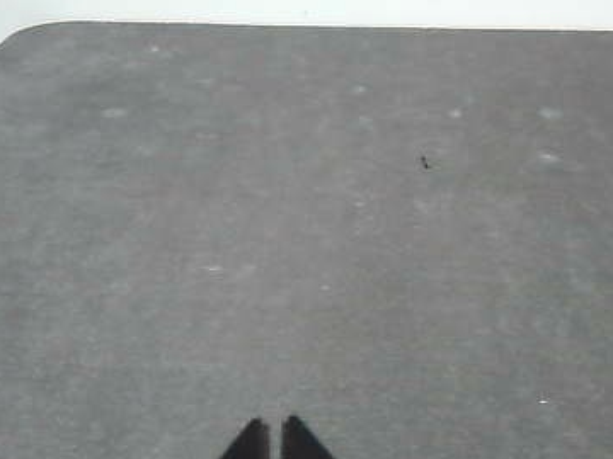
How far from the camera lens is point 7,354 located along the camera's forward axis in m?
0.31

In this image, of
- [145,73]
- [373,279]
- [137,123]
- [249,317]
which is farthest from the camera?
[145,73]

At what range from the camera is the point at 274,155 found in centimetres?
47.9

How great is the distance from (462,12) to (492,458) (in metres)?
0.51

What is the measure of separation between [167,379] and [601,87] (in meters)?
0.43

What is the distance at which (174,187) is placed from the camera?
1.446 ft

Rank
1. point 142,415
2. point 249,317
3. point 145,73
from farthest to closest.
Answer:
point 145,73, point 249,317, point 142,415

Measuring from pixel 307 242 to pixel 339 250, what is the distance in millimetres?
18

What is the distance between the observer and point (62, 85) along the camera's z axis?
1.894 ft

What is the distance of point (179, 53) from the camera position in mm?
647

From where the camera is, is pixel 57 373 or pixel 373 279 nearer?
pixel 57 373

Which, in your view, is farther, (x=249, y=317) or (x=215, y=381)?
(x=249, y=317)

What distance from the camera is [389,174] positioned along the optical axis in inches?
18.15

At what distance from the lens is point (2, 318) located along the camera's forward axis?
1.096 ft

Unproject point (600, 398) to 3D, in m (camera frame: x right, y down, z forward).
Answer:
(0.113, 0.066, 0.302)

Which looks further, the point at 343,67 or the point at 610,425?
the point at 343,67

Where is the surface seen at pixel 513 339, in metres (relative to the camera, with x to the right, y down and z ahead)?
(0.088, 0.047, 0.332)

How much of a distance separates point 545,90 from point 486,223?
8.29 inches

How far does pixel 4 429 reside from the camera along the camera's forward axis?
0.914ft

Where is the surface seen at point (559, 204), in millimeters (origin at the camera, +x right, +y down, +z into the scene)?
(139, -13, 432)

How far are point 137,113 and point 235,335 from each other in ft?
0.84

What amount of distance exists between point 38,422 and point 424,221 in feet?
0.73

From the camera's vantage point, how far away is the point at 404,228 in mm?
407
